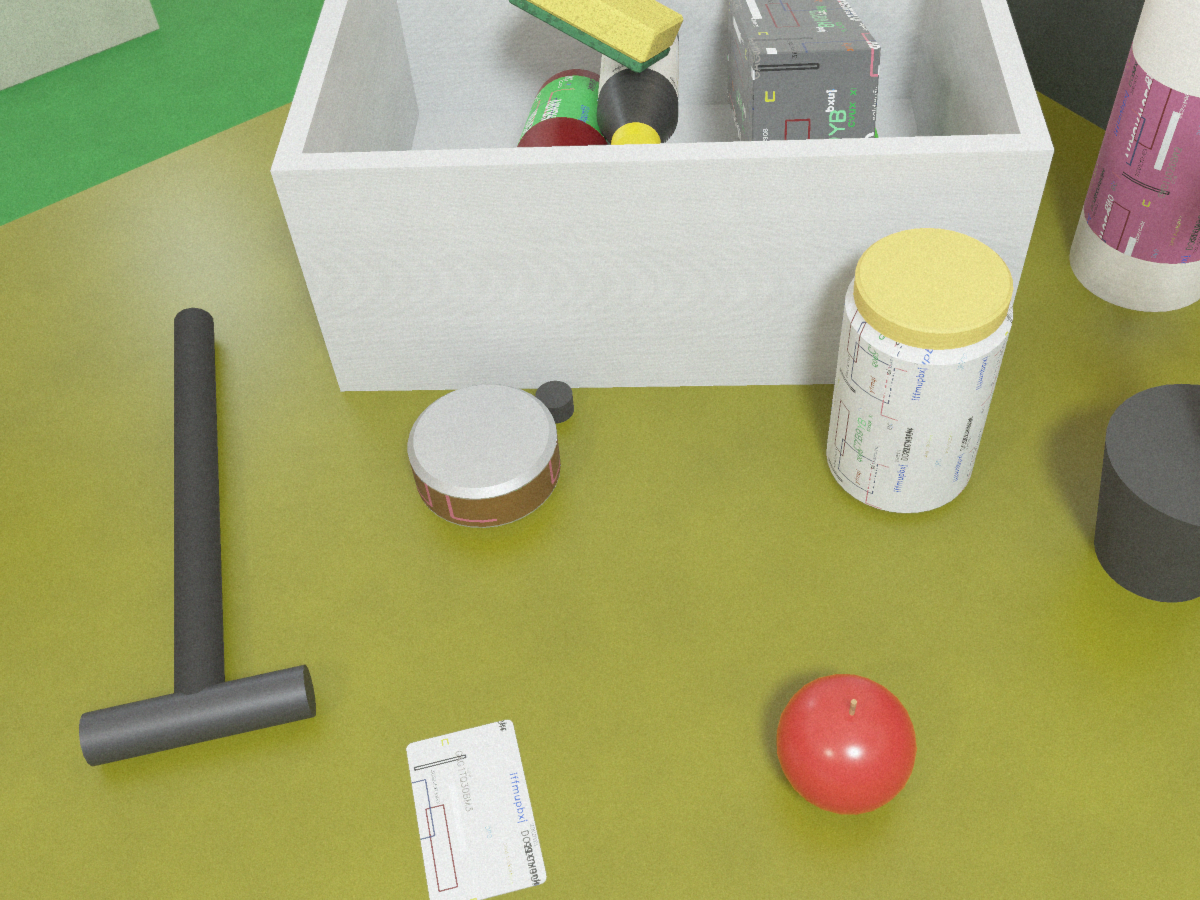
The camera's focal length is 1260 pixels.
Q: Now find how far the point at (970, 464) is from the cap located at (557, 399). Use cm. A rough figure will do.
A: 24 centimeters
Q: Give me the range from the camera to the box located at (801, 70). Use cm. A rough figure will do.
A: 71 centimeters
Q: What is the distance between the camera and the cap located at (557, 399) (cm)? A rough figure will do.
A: 75 centimeters
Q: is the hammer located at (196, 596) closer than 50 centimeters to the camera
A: nope
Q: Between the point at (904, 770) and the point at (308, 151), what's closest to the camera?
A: the point at (904, 770)
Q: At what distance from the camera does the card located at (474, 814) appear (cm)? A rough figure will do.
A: 60 centimeters
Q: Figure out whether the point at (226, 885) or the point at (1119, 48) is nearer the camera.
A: the point at (226, 885)
